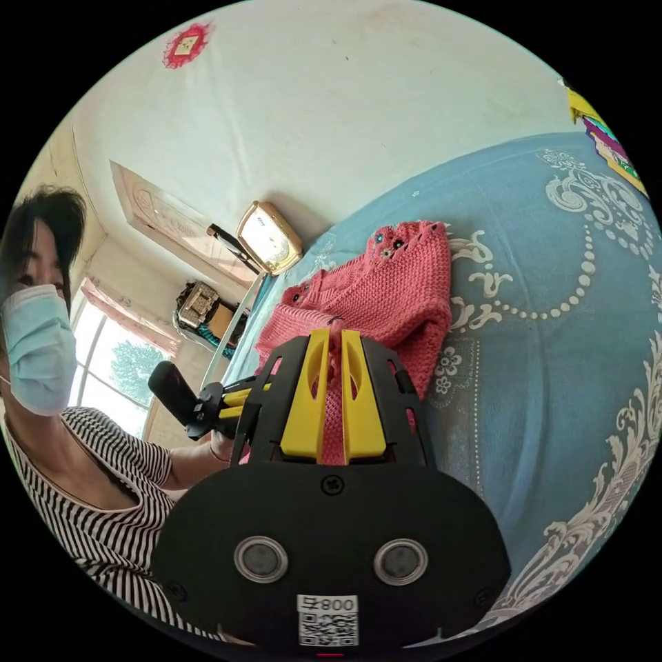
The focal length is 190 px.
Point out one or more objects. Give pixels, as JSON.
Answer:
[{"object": "blue bedspread", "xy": [552, 358]}]

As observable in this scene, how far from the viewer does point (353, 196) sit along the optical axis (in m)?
0.61

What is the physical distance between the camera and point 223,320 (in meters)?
2.25

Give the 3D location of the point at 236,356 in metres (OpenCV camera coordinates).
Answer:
(-0.490, 0.100, 0.907)

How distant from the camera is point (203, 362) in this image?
259.5 cm

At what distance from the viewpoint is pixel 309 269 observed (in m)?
0.71

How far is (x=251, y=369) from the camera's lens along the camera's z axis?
66.7 cm

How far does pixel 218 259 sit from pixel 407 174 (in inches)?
69.26

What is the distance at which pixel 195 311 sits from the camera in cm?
189.8

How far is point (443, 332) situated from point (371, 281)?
0.16 metres

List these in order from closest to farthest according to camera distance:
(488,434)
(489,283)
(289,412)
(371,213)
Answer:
(289,412) → (488,434) → (489,283) → (371,213)

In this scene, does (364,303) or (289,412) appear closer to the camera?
(289,412)

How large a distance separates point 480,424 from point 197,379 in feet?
10.94

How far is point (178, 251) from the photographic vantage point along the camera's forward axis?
155.5 centimetres

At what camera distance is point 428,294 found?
8.13 inches

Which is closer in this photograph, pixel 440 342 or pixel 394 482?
pixel 394 482

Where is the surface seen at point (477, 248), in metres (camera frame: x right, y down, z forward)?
(0.209, -0.128, 0.216)

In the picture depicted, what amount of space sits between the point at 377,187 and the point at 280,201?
1.437 ft
